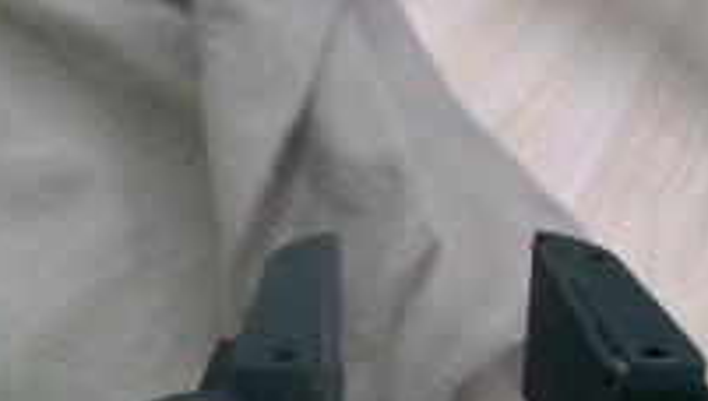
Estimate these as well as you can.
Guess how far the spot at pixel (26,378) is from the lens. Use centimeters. approximately 11.8 centimeters
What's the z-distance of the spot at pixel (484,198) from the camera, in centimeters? approximately 17.8 centimeters
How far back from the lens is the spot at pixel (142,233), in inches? approximately 5.6 inches
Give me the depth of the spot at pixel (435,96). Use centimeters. approximately 19.6 centimeters
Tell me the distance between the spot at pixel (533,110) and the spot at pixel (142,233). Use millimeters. approximately 132 millimeters
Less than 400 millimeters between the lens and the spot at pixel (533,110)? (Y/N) Y
